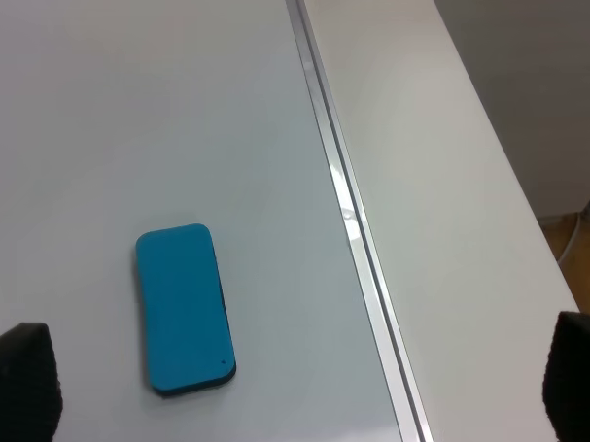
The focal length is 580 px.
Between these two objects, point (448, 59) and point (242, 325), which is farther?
point (448, 59)

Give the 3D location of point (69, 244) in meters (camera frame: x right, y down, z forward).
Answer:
(-0.158, 0.016, 0.411)

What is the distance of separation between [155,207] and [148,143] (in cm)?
6.3

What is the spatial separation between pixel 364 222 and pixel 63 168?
23.1cm

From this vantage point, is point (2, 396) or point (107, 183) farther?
point (107, 183)

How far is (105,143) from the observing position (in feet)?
1.52

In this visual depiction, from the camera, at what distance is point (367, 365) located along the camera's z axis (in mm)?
367

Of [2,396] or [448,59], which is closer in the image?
[2,396]

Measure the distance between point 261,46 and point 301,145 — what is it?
4.70 inches

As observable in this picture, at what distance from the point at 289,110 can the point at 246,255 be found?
144 mm

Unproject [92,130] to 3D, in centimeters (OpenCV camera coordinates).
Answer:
(-16.1, -7.2, 46.8)

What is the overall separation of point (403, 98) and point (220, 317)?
26.0 cm

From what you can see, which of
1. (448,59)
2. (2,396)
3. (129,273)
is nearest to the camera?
(2,396)

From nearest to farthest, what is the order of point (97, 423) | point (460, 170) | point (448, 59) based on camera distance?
1. point (97, 423)
2. point (460, 170)
3. point (448, 59)

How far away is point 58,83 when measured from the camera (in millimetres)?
493

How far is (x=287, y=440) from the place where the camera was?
0.34 meters

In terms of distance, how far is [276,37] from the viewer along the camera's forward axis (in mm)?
538

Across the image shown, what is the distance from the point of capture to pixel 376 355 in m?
0.37

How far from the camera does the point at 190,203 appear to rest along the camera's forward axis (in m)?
0.43

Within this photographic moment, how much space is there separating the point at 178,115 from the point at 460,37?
1.389 ft

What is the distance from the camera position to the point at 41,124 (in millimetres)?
468

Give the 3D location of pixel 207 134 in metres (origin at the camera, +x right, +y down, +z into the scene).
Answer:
(-0.071, -0.070, 0.473)

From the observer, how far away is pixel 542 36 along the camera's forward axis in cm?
75.9
